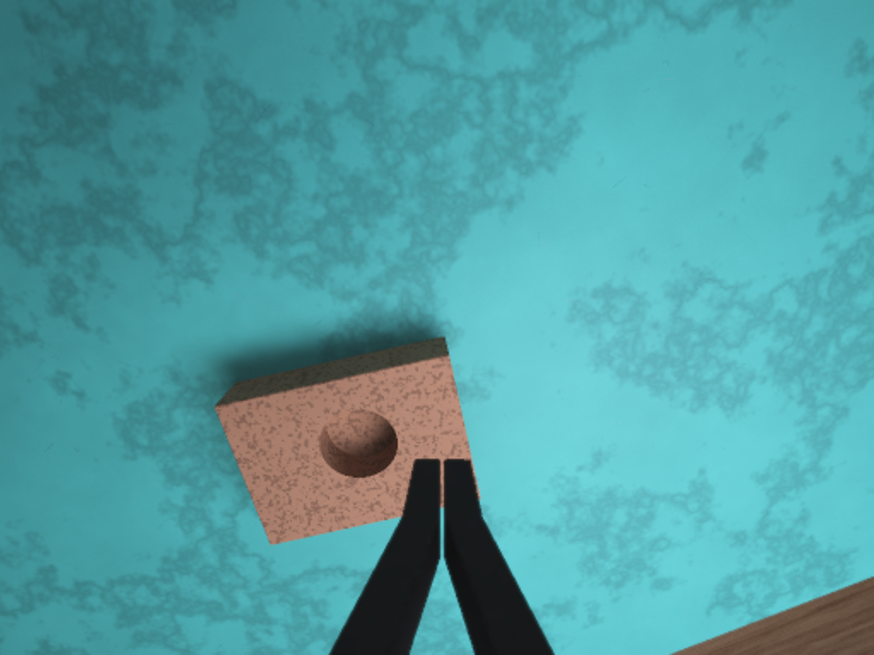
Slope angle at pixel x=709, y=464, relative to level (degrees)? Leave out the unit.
0
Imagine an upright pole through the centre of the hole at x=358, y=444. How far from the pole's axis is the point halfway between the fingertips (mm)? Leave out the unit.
47
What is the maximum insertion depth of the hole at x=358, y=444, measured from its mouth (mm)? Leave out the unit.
18
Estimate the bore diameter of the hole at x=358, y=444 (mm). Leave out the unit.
37
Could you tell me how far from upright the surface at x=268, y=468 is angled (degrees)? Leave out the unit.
90
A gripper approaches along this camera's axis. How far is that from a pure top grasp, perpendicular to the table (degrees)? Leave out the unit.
17
